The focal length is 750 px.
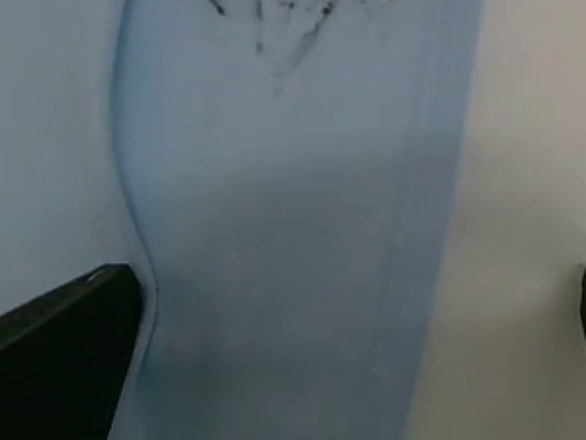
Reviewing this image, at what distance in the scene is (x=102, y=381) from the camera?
14.1cm

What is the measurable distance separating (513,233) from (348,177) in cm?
3.5

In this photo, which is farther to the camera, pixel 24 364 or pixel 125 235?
pixel 125 235

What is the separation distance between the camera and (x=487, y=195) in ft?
0.48

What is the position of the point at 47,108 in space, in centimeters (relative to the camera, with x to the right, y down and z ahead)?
(-5.3, -2.4, 16.9)

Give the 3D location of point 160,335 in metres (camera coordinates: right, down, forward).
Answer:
(-0.027, 0.023, 0.158)

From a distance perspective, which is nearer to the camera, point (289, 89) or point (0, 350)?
point (0, 350)

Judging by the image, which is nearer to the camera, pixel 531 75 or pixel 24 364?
pixel 24 364

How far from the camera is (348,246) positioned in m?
0.15

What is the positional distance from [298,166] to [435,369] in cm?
4.9

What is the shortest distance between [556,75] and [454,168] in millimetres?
29

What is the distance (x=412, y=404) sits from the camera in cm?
14.8

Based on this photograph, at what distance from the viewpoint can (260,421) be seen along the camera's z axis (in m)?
0.15

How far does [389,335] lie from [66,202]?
0.238 ft

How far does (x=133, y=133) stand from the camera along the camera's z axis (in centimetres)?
16.3

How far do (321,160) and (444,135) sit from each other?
25 millimetres

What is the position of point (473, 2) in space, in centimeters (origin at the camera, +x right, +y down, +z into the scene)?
(3.8, -4.6, 15.5)

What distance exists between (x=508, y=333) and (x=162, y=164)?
0.08 m

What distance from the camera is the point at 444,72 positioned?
0.15 m

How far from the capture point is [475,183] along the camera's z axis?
148 mm

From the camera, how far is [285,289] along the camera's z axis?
0.502ft
